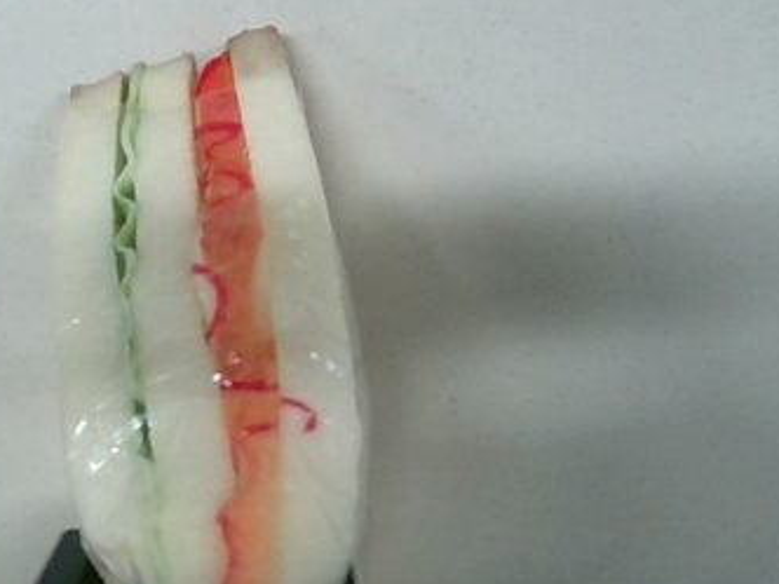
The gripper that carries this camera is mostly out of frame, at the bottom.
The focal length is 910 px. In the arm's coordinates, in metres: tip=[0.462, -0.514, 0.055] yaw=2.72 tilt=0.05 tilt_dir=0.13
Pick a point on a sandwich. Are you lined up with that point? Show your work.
Sandwich: pixel (205, 418)
Going straight down, the gripper lands at: (208, 577)
Gap right in the image ≈ 0.003 m
Gap up in the image ≈ 0.037 m
Image right, in the arm's axes = (cos(yaw), sin(yaw)) = (cos(2.72), sin(2.72)) = (-0.912, 0.409)
Image up, in the arm's axes = (-sin(yaw), cos(yaw)) = (-0.409, -0.912)
Move = gap right × image right + gap up × image up = 0.003 × (-0.912, 0.409) + 0.037 × (-0.409, -0.912) = (-0.018, -0.033) m
New position = tip + move = (0.462, -0.514) + (-0.018, -0.033) = (0.444, -0.547) m
Distance to move = √((-0.018)² + (-0.033)²) = 0.038 m
Lined up (within 0.02 m)? 0.038 ≥ 0.02, so no
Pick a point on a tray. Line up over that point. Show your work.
Tray: pixel (693, 134)
Going straight down, the gripper lands at: (208, 577)
Gap right in the image ≈ 0.101 m
Gap up in the image ≈ 0.076 m
Image right, in the arm's axes = (cos(yaw), sin(yaw)) = (cos(2.72), sin(2.72)) = (-0.912, 0.409)
Image up, in the arm's axes = (-sin(yaw), cos(yaw)) = (-0.409, -0.912)
Move = gap right × image right + gap up × image up = 0.101 × (-0.912, 0.409) + 0.076 × (-0.409, -0.912) = (-0.123, -0.028) m
New position = tip + move = (0.462, -0.514) + (-0.123, -0.028) = (0.339, -0.542) m
Distance to move = √((-0.123)² + (-0.028)²) = 0.126 m
Lined up before moving (within 0.02 m)? 0.126 ≥ 0.02, so no
